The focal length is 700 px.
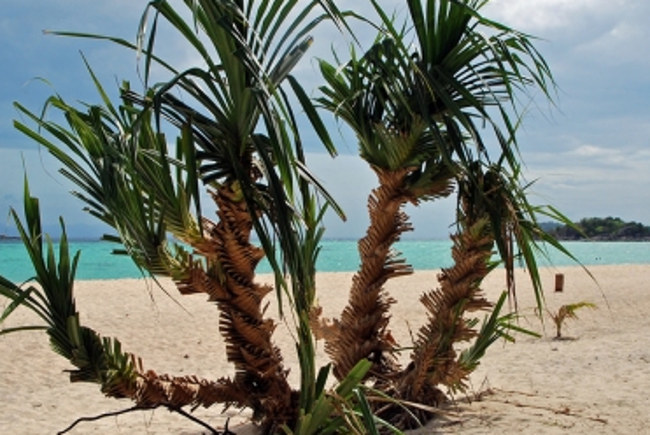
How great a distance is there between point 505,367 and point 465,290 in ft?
12.1

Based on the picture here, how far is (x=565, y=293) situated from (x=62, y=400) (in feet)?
46.8

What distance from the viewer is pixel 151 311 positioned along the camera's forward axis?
1513 centimetres

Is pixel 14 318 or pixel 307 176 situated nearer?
pixel 307 176

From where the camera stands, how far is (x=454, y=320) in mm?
5125

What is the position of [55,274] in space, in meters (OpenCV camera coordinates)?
(-1.45, 0.31, 3.92)

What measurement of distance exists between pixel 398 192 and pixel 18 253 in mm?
78579

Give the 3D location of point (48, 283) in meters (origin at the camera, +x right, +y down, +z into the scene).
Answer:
(-1.47, 0.35, 3.88)

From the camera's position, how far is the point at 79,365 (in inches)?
160

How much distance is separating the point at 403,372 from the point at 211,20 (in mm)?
3078

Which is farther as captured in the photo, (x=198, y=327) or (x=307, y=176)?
(x=198, y=327)

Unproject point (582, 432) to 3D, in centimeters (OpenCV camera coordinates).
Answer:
(185, 154, 490)

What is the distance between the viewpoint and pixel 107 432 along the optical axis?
598 cm

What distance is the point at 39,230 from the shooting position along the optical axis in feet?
13.1

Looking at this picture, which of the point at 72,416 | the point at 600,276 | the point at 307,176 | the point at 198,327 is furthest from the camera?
the point at 600,276

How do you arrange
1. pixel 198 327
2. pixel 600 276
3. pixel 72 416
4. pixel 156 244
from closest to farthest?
pixel 156 244 < pixel 72 416 < pixel 198 327 < pixel 600 276

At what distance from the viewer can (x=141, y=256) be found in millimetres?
4203

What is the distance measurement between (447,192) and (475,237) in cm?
43

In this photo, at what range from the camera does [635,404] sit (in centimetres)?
575

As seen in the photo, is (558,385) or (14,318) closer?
(558,385)

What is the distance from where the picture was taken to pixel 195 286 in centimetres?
428

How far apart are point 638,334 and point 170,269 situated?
9054mm

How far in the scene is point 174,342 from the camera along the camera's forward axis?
38.7 ft
